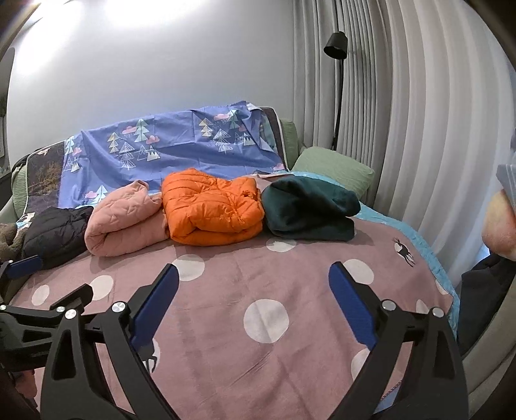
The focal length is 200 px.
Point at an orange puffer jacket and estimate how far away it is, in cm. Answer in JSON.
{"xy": [206, 209], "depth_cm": 39.2}
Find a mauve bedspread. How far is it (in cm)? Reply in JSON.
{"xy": [253, 337], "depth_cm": 22.0}
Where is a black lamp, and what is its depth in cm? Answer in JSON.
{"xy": [334, 48], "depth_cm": 68.1}
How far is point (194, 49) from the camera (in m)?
1.00
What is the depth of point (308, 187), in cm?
41.8
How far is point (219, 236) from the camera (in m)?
0.40
